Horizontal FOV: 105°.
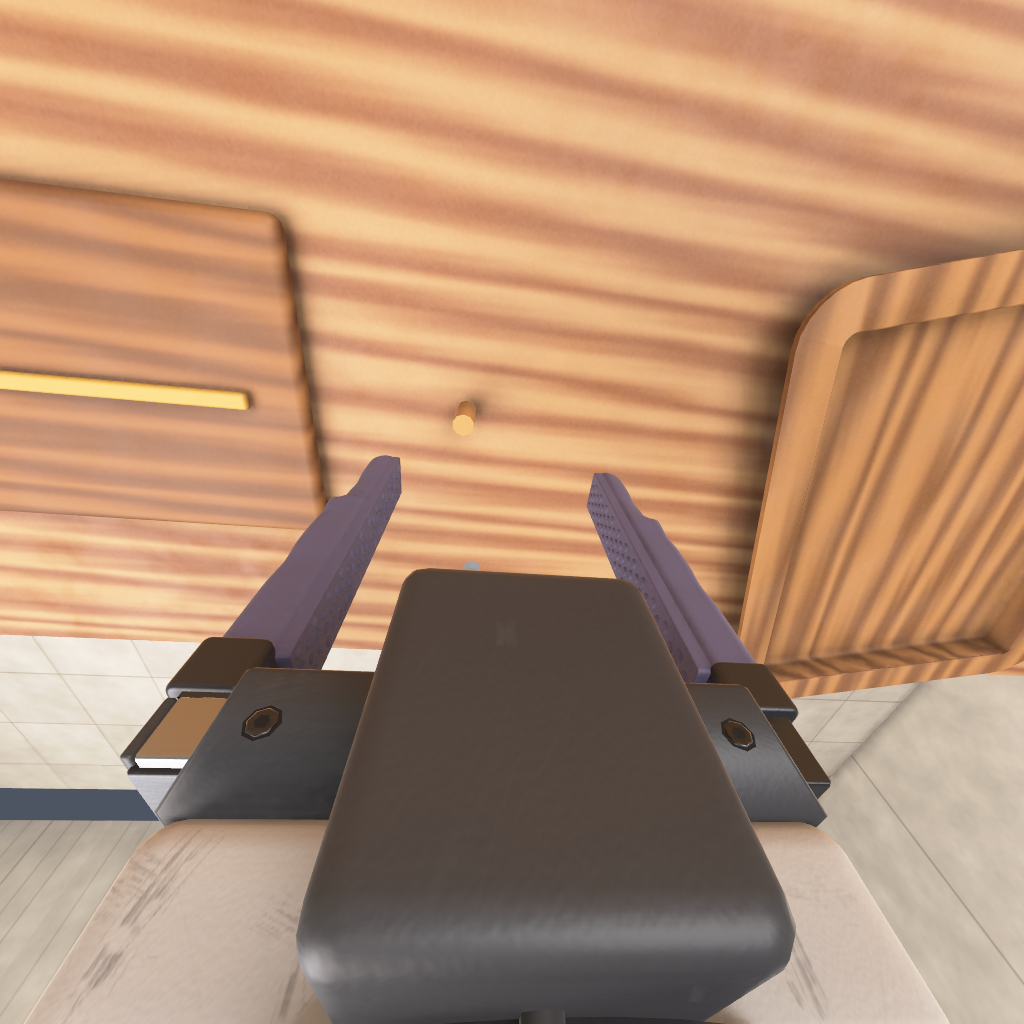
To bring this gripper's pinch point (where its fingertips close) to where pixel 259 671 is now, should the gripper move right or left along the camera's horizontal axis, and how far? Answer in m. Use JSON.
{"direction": "left", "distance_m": 0.032}

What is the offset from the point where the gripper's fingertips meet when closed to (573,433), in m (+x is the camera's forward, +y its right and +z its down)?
(0.085, 0.046, -0.038)

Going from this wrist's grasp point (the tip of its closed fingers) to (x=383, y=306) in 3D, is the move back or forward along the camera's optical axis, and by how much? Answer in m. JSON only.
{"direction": "forward", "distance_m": 0.045}

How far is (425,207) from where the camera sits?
0.631ft

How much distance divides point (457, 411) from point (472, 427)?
16mm

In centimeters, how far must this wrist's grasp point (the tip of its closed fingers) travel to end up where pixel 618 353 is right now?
12.2

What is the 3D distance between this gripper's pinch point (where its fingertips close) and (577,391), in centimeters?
10.5

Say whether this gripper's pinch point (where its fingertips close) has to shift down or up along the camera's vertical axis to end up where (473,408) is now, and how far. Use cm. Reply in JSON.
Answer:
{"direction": "up", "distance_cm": 4.9}

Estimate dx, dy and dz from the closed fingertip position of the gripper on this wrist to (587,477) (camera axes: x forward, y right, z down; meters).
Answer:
(0.101, 0.058, -0.011)

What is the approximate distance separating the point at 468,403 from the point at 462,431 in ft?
0.09

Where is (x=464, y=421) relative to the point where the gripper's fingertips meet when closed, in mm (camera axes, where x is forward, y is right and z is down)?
(48, -20, -37)

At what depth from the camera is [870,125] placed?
18.3 cm

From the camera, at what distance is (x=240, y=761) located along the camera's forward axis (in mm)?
48

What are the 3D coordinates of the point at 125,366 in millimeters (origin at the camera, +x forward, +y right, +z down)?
(213, -210, -79)

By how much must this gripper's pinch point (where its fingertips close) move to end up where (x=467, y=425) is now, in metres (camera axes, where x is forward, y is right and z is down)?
(0.049, -0.018, -0.035)

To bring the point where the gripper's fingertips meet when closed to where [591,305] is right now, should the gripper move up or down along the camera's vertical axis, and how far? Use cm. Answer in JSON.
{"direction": "up", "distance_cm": 10.2}

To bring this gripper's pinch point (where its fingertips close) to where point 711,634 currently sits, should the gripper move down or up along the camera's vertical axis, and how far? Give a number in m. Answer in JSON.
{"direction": "down", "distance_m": 0.040}

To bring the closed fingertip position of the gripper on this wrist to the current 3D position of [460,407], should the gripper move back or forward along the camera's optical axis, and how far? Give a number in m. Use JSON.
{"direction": "forward", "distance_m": 0.061}

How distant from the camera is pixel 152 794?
0.189ft
